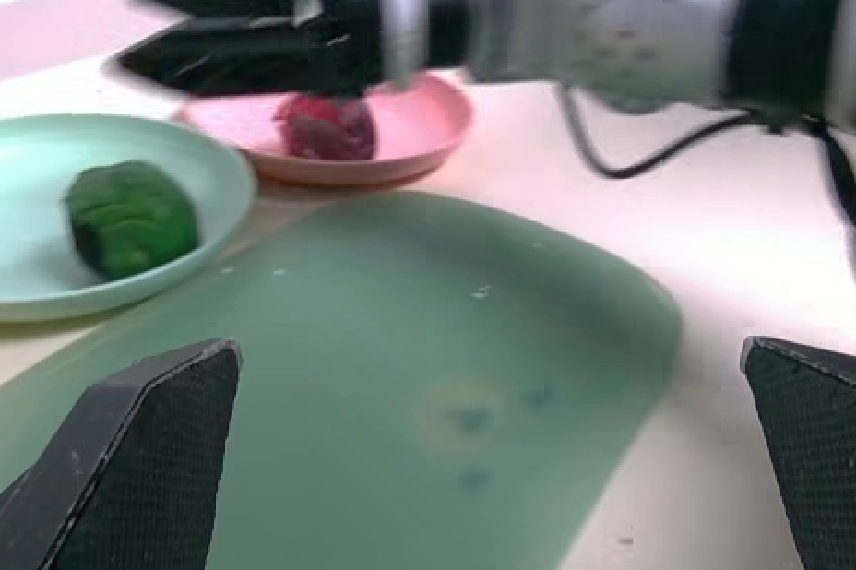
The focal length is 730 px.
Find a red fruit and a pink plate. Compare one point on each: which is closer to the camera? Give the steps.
Red fruit: pixel (327, 130), depth ~ 41.3 cm
Pink plate: pixel (430, 133), depth ~ 49.7 cm
Comparison: 41.3 < 49.7
Answer: red fruit
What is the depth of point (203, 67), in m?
0.27
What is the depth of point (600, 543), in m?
0.24
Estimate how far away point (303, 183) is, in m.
0.43
